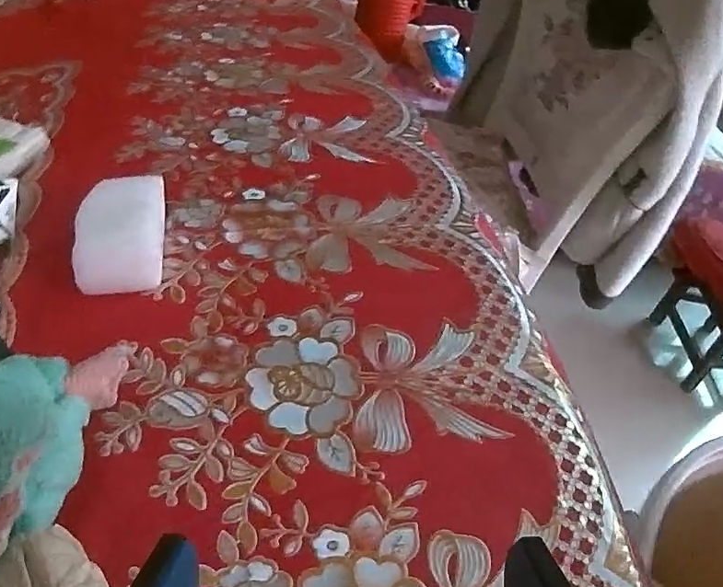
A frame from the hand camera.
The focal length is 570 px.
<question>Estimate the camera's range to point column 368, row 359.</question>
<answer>0.251 m</answer>
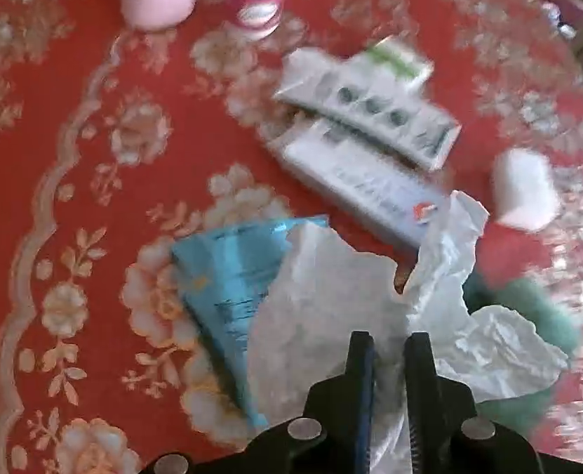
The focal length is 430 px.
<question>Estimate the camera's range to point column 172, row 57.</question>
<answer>0.314 m</answer>
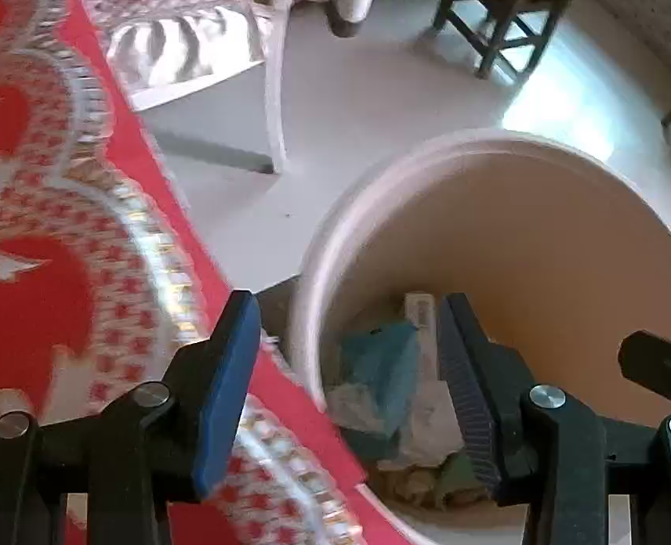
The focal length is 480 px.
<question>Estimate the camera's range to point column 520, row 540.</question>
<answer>0.243 m</answer>
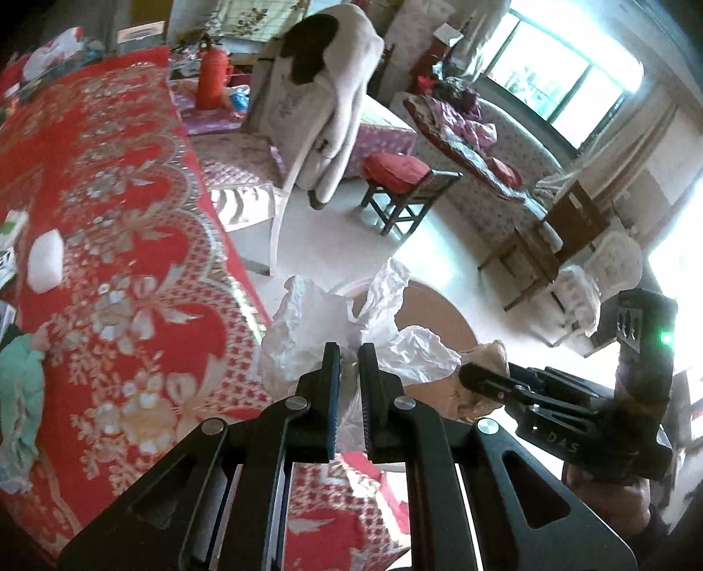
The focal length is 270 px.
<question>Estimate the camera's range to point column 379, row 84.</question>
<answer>2.511 m</answer>
